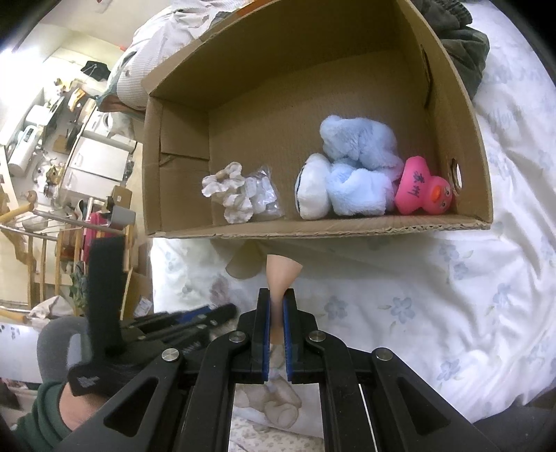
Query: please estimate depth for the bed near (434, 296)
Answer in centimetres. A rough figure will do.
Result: about 13 cm
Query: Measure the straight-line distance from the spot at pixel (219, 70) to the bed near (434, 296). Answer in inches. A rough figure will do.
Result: about 12 in
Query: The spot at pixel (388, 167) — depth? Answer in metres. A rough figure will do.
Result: about 0.14 m
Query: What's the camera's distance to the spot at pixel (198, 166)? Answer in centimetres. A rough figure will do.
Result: about 27 cm
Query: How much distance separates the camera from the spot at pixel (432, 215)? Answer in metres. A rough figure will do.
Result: about 0.12 m
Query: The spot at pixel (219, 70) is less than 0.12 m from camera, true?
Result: no
